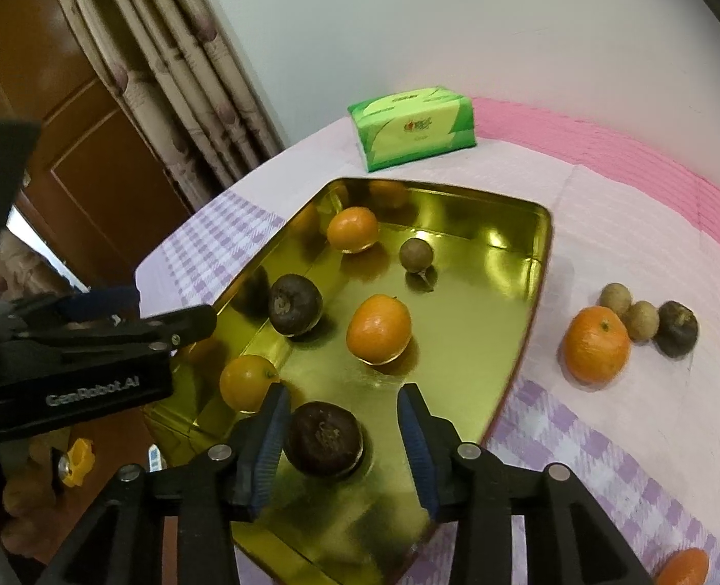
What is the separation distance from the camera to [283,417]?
9.7cm

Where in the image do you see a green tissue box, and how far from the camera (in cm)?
(414,127), 30.3 cm

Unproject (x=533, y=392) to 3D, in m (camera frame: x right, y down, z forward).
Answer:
(0.095, 0.053, 0.147)

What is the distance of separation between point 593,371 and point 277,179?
0.413 meters

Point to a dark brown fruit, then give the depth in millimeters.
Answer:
[324,440], 139 millimeters

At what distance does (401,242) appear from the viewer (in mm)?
247

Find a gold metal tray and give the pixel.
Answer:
(535, 291)

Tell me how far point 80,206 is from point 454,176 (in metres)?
1.286

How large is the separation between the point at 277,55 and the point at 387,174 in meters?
0.725

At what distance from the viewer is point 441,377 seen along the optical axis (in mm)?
170

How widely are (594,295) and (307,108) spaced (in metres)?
0.911

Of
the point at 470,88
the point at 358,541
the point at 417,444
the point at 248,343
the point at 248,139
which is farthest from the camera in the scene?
the point at 248,139

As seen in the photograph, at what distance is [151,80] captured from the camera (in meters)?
0.709

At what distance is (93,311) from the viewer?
143mm

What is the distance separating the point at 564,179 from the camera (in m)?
0.249

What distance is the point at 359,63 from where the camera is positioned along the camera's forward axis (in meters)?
0.558

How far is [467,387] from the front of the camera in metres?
0.162

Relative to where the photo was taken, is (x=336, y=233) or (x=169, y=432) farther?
(x=336, y=233)

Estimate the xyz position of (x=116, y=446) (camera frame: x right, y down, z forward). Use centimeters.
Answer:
(-91.1, 56.5, 81.6)

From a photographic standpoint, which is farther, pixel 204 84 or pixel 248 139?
pixel 248 139
